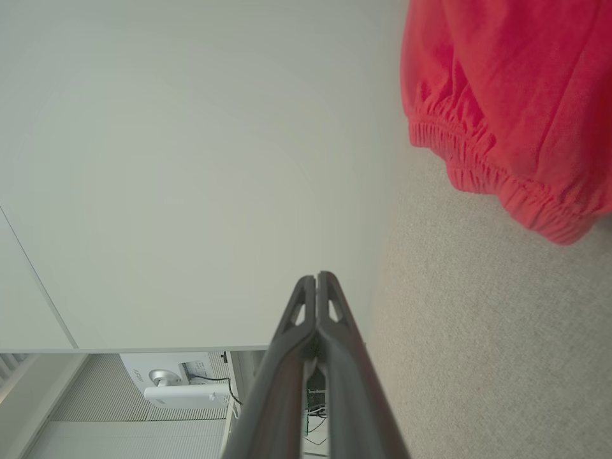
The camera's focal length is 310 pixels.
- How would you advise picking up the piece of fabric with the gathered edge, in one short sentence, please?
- Please pinch a fold of the soft fabric gently and lift it slowly so that it doesn't snag.
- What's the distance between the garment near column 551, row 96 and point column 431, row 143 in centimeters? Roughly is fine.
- 7 cm
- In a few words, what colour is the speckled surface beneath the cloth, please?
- Greyish beige
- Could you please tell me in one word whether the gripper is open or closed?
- Closed
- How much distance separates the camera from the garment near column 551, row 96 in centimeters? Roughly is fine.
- 10 cm
